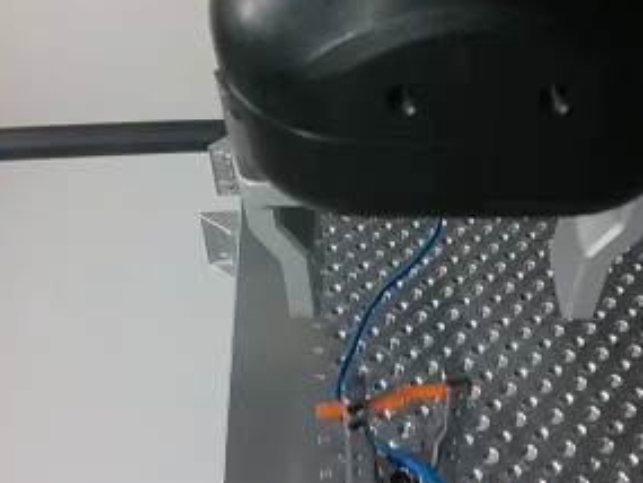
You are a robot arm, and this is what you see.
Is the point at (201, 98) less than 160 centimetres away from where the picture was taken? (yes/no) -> yes
